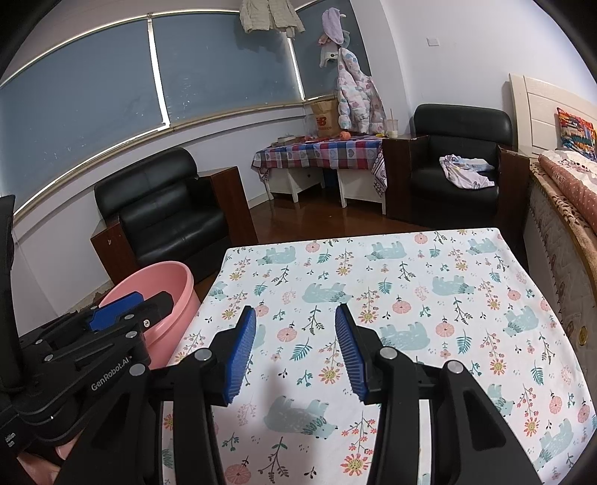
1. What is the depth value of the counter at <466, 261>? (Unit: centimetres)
27.9
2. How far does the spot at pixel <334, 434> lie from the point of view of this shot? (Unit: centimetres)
14.5
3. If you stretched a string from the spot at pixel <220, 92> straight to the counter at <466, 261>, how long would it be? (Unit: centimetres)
215.7
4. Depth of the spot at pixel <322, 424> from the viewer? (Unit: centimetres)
15.6
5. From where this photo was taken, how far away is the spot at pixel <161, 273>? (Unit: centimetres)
39.0
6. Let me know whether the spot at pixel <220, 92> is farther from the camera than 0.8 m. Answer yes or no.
yes
